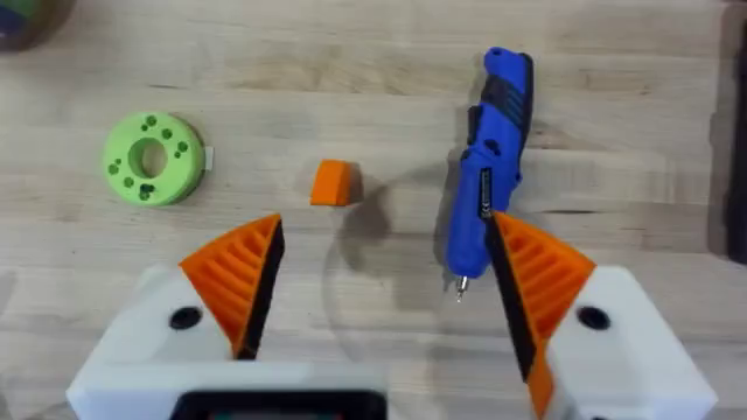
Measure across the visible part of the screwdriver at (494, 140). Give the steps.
Physical size: about 20.0 cm
Endpoints: (470, 278), (511, 52)
Size in pixels = sqrt((511 - 470)^2 + (278 - 52)^2) = 230 px
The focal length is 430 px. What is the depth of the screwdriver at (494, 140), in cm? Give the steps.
Depth = focal length * physical size / size in pixels = 430 * 20.0 / 230 = 37.4 cm
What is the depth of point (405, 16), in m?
0.410
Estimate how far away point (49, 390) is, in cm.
42.0
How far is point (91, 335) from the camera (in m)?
0.419
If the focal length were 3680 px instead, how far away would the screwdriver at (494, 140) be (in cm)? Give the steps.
Depth = focal length * physical size / size in pixels = 3680 * 20.0 / 230 = 320.0 cm
